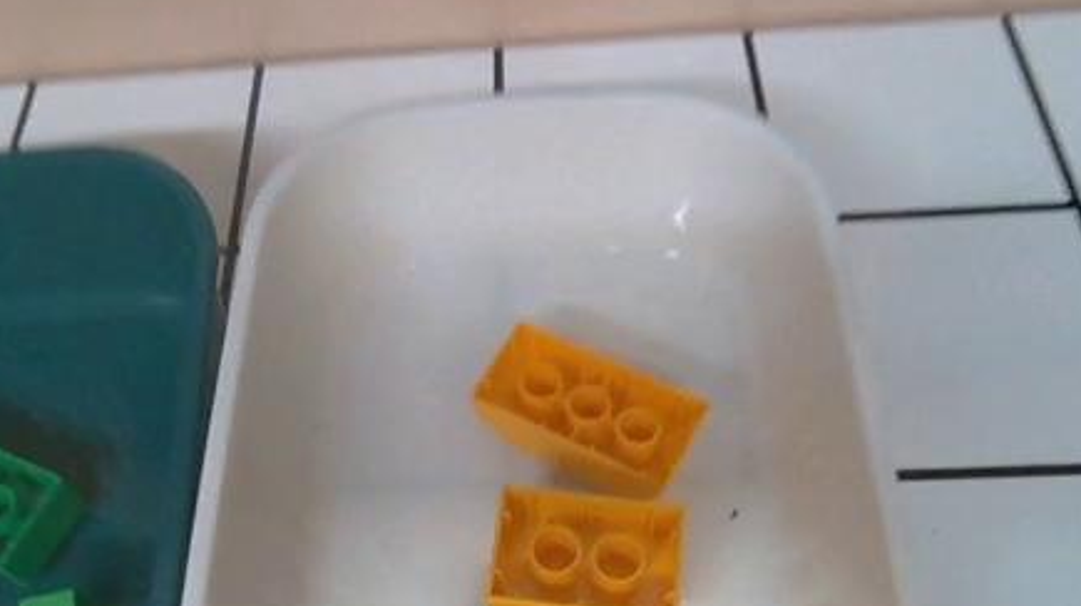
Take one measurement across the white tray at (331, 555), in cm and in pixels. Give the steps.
True size ≈ 15.9 cm
Opposite edges: (197, 547), (890, 547)
Size in pixels = 890 − 197 = 693 px
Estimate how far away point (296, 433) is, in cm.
29.8
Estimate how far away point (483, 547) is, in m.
0.292
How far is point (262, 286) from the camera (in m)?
0.276
